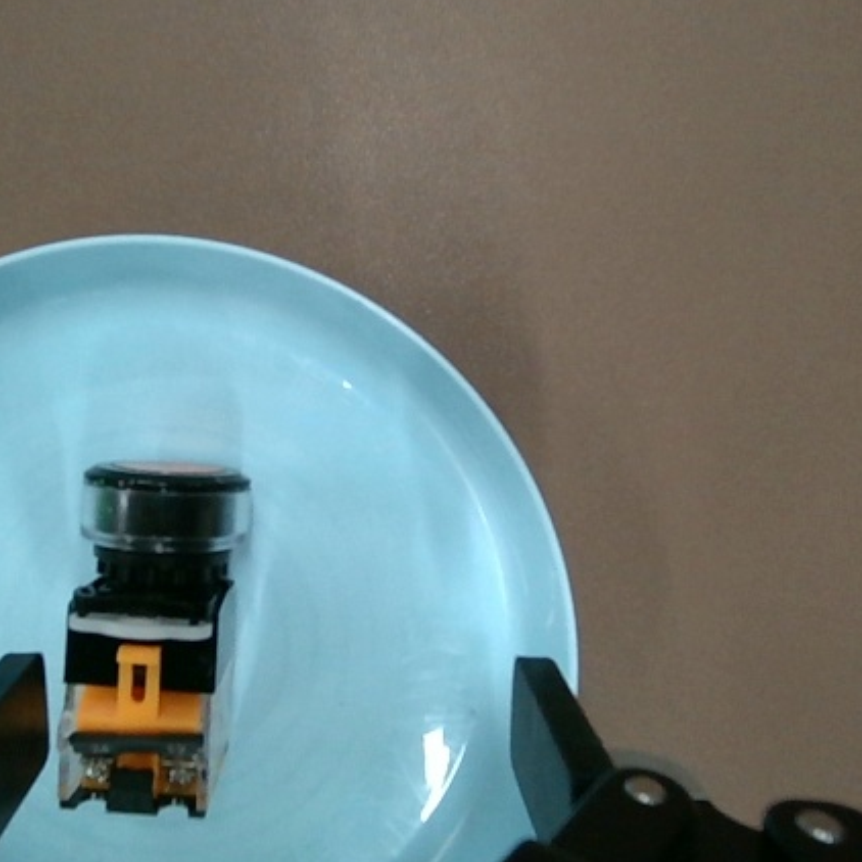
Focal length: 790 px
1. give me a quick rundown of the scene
A glossy light-blue plate sits on a plain brown surface, partly cut off by the frame. A black and orange electrical part with a round cap is lying on it. Two black gripper jaws come in from the left and right near the bottom.
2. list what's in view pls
Blue plate, black and orange push-button switch, gripper jaws, brown surface
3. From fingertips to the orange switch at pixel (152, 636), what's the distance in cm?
around 3.3 centimeters
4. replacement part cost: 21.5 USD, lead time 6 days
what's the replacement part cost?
21.5 USD
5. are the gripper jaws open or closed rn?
Open
